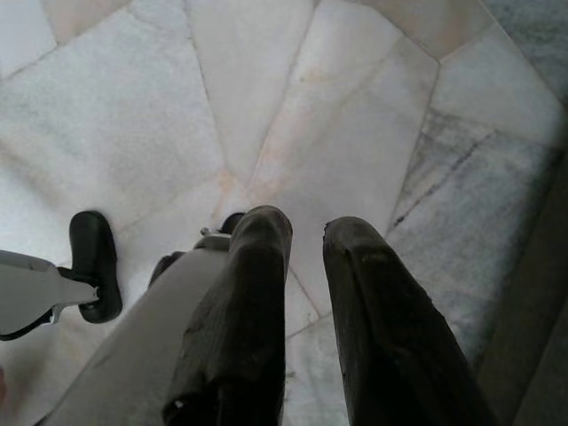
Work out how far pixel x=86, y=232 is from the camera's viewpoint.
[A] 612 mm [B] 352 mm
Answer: [A]
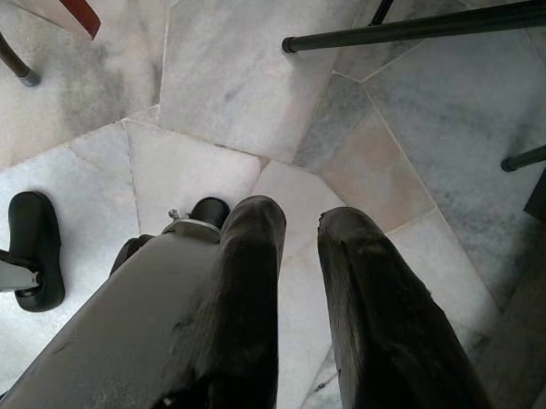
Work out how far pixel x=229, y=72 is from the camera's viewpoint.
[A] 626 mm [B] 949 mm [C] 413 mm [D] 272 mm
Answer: [A]
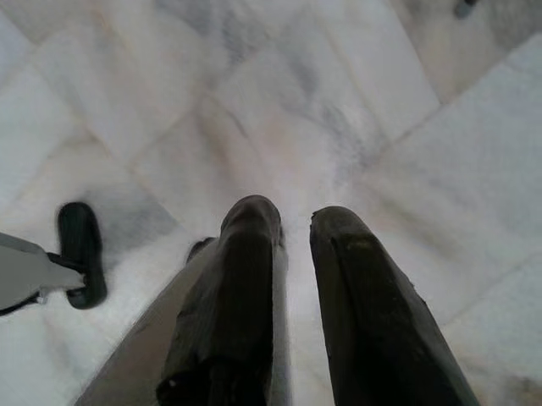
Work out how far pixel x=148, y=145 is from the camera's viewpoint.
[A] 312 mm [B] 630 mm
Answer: [B]
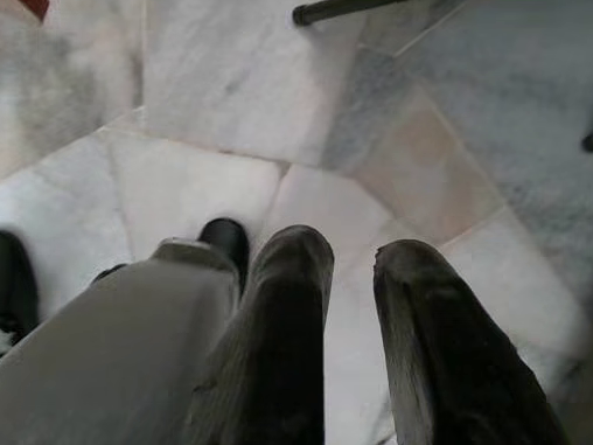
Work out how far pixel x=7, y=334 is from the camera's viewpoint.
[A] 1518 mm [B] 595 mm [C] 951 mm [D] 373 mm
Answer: [B]
